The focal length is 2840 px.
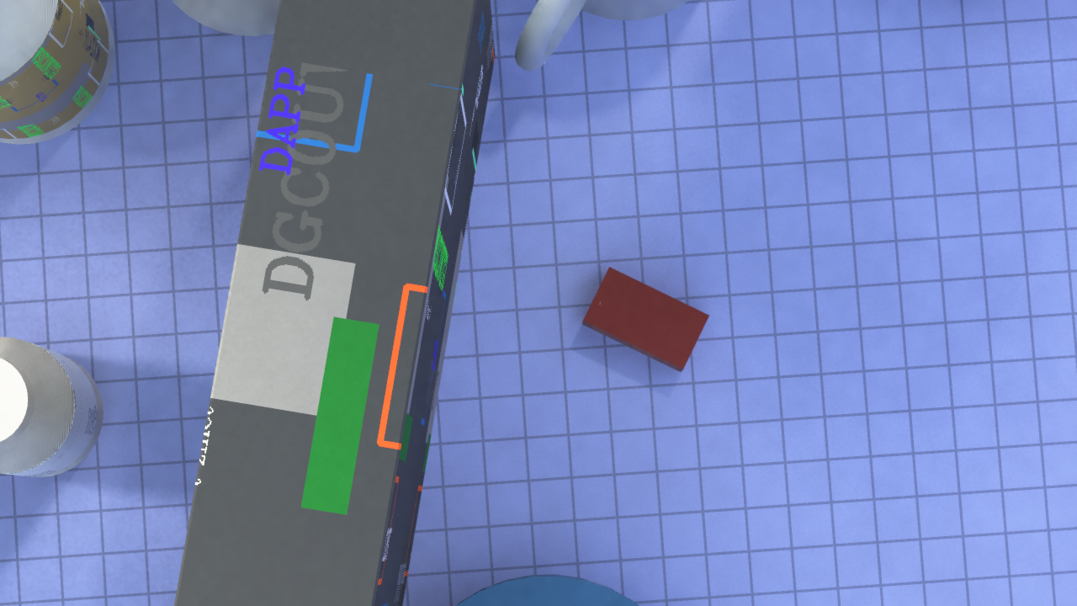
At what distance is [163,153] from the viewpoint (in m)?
1.051

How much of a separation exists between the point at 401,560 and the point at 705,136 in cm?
20.1

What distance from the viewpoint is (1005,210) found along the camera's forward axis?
1050mm

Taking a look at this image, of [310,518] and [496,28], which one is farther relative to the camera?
[496,28]

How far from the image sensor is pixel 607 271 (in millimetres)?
1028

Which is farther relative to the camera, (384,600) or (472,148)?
(472,148)

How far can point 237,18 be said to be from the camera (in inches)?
40.17

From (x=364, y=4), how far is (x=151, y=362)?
9.34 inches

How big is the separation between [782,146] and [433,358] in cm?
17.3

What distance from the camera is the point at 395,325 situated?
848mm

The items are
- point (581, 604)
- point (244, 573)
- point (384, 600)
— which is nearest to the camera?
point (244, 573)

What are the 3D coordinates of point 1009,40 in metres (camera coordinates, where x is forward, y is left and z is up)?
(1.055, -0.175, 0.097)

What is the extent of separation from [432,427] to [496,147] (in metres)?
0.106

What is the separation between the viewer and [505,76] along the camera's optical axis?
1054 mm

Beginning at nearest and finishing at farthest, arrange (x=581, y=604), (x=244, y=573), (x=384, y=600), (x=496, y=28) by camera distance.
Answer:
(x=244, y=573) < (x=384, y=600) < (x=581, y=604) < (x=496, y=28)

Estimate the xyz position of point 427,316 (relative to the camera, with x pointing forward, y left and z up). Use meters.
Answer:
(0.877, 0.034, -0.004)

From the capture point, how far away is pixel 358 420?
84.6 centimetres

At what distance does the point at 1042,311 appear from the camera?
1.047m

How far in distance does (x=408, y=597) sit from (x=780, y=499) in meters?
0.141

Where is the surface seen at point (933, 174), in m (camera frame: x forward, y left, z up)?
(1.051, -0.146, 0.047)

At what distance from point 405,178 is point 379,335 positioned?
48mm

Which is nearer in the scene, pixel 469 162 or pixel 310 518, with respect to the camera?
pixel 310 518

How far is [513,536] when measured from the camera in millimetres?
1040
